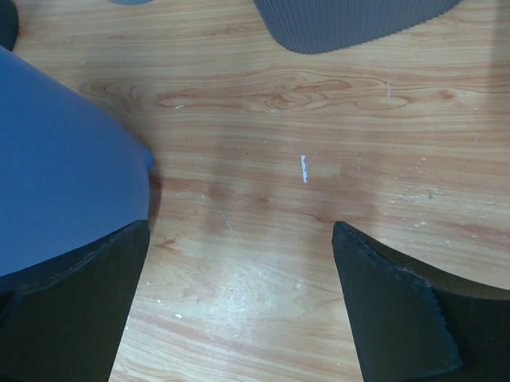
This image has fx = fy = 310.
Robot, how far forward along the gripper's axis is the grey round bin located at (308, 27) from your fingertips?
19.5 centimetres

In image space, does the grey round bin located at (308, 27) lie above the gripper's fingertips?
yes

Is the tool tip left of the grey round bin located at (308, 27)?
yes

